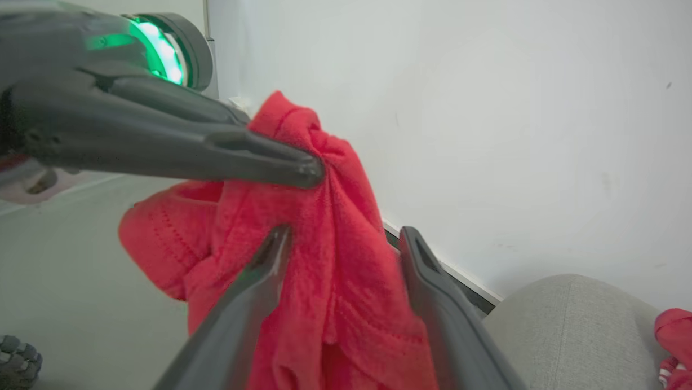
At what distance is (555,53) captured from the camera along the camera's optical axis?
1.479ft

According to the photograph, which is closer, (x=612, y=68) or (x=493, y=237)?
(x=612, y=68)

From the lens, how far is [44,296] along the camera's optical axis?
0.544m

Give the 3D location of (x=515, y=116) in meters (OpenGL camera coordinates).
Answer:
(0.321, 0.149, -0.519)

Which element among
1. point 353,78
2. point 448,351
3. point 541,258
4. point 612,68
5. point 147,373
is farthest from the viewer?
point 353,78

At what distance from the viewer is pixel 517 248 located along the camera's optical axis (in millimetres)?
601

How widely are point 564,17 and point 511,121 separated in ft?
0.566

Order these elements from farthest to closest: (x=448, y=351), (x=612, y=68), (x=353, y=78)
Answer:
(x=353, y=78) > (x=612, y=68) > (x=448, y=351)

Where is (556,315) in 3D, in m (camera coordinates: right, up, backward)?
(0.294, -0.167, -0.357)

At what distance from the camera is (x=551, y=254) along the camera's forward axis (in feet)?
1.831

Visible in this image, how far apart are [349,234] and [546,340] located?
38.6 centimetres

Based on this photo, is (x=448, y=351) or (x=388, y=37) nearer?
(x=448, y=351)

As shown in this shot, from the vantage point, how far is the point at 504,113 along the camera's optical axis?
0.529 meters

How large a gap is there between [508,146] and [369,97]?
34.4cm

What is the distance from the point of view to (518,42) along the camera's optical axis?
47.8cm

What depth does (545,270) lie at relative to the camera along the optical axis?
1.889 feet

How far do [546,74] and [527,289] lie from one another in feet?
1.234

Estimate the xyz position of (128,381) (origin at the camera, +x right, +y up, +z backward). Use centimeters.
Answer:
(-40.2, -34.2, -46.1)

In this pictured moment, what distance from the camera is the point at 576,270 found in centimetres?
53.5

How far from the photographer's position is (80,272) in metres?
0.601

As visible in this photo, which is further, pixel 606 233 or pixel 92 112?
pixel 606 233

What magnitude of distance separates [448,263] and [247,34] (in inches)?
36.84

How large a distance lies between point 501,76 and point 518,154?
0.152 m
